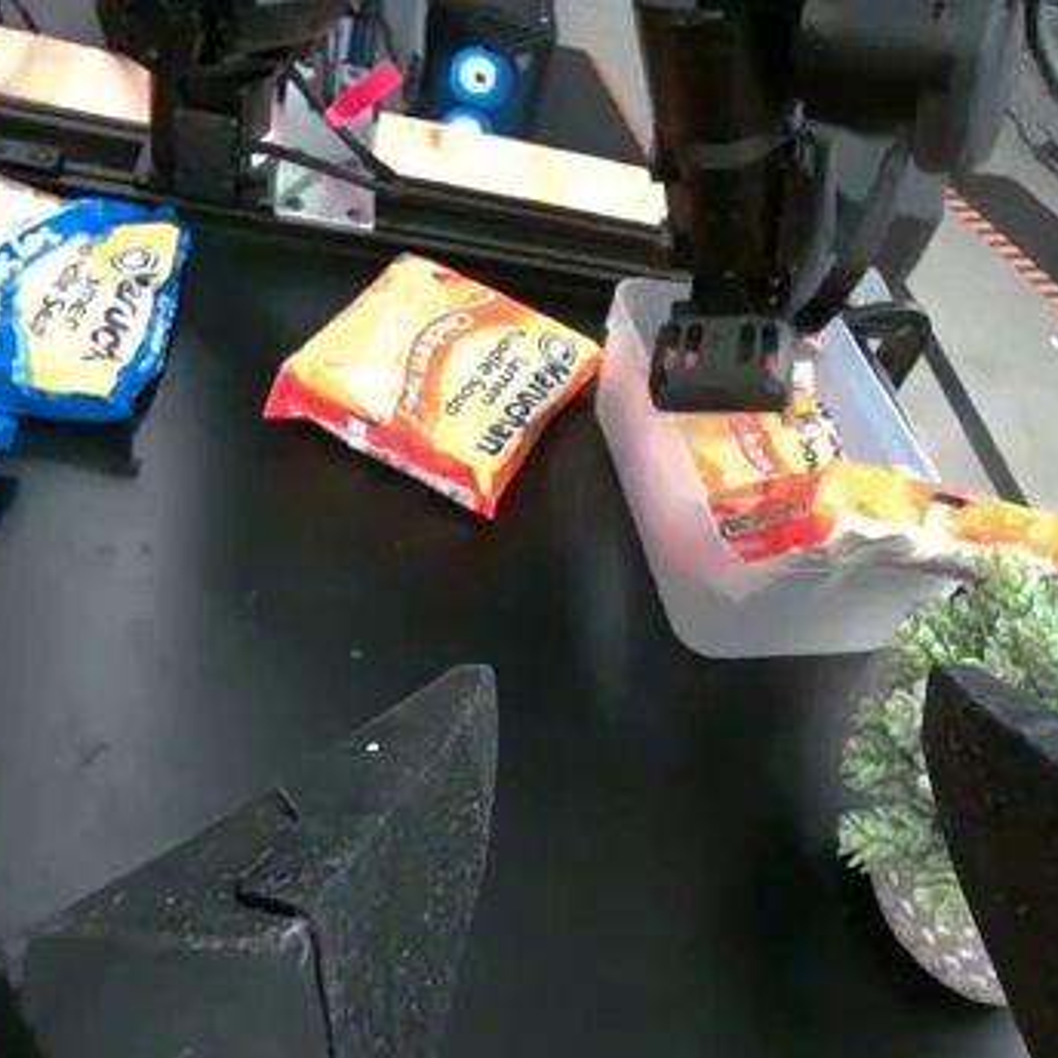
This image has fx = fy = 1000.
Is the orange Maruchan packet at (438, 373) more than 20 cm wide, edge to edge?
No.
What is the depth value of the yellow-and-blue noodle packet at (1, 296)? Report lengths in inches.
15.5 in.
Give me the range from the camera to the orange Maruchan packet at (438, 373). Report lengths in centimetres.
43.8 cm.
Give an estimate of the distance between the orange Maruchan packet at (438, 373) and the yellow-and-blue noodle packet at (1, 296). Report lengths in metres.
0.172 m.
